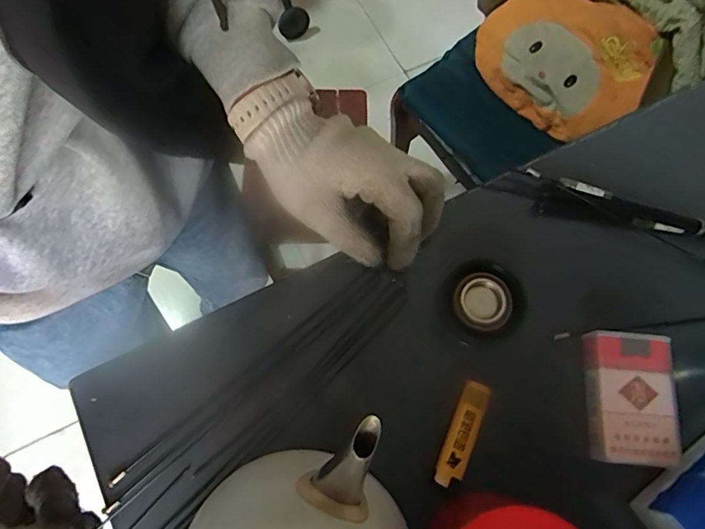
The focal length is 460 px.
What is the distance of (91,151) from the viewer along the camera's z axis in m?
0.351

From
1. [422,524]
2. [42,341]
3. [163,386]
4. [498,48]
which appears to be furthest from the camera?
[498,48]

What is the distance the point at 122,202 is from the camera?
38.7 cm

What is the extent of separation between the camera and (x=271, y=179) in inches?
13.90

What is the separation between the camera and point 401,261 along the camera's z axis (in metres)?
0.365

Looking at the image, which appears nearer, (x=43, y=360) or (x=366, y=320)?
(x=366, y=320)

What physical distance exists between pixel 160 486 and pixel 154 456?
0.021m

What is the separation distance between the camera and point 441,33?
1.591 metres

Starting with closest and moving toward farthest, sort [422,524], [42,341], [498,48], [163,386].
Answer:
[422,524] → [163,386] → [42,341] → [498,48]

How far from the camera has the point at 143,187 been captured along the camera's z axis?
390 mm

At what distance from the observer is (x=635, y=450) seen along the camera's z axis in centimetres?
31.6

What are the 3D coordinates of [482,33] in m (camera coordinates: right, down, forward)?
(0.281, -0.499, 0.999)

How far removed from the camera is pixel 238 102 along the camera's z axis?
1.135 feet

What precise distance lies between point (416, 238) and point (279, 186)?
4.37 inches

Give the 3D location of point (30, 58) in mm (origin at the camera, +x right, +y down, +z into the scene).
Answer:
(-133, -85, 191)

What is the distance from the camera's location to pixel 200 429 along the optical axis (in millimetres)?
342

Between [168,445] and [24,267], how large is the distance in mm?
182

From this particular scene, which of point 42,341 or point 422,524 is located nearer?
point 422,524

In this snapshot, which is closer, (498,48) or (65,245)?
(65,245)

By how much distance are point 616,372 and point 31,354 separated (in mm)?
607

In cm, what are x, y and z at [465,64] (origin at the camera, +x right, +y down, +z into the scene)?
(25.8, -45.5, 105.4)

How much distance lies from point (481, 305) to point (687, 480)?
0.171 meters

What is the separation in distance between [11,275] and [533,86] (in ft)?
3.095
